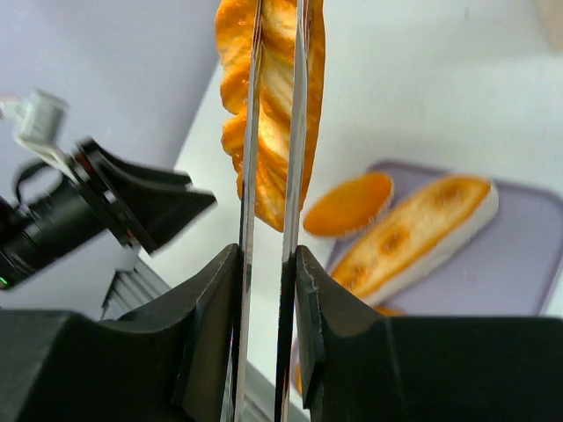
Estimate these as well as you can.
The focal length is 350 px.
The point at (178,309) is at a depth of 80 millimetres.
A straight line from the point at (523,45) to the point at (270,18) would be 360 millimetres long.
The depth gap between the point at (517,383) and the farther point at (523,45) is 336 millimetres.
In this image, the depth of the point at (270,18) is roughly 145 millimetres.
The distance between the camera and the point at (186,163) comes out to 740 millimetres.
